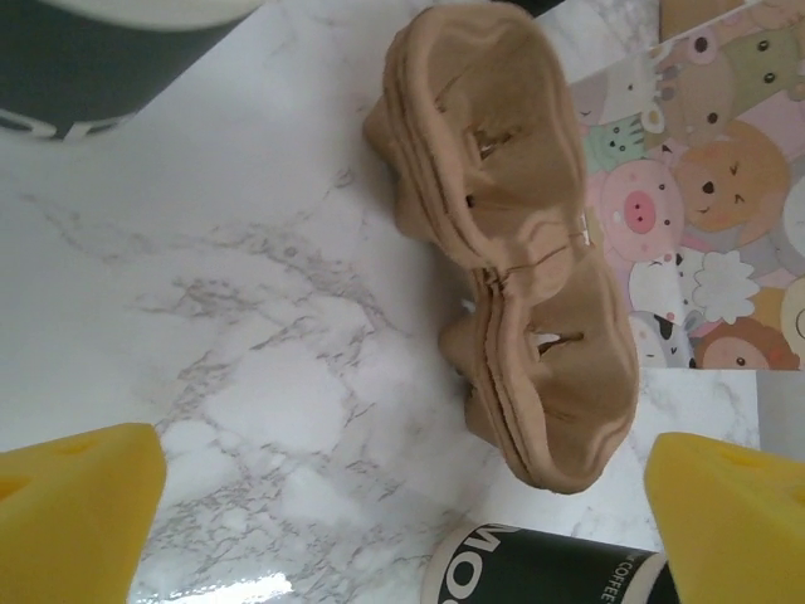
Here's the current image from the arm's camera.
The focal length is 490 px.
Operator: If a loop walks image rows from top to bottom, which of the brown moulded-pulp two-cup carrier seen at (x=503, y=240) or the takeout coffee seen at (x=554, y=573) does it hit last?
Robot: the takeout coffee
Operator: When the gripper slides sideways to push the takeout coffee seen at (x=554, y=573), which side of the gripper leads, left or right, from the camera's view?
Robot: right
Operator: Would the takeout coffee seen at (x=554, y=573) be right of centre in a horizontally flipped copy of this image?
Robot: no
